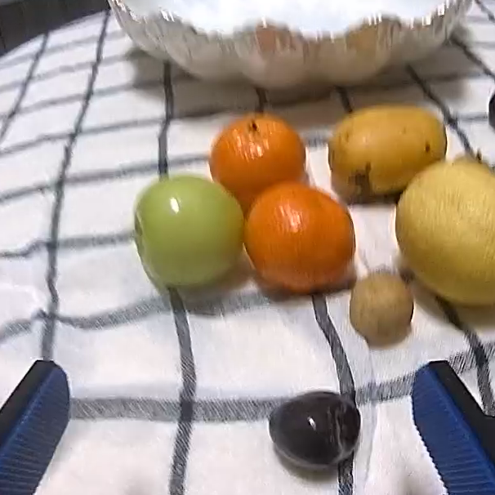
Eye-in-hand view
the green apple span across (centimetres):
4.3
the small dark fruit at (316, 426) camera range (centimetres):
14.8
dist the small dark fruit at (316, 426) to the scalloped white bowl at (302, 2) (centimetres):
39.7
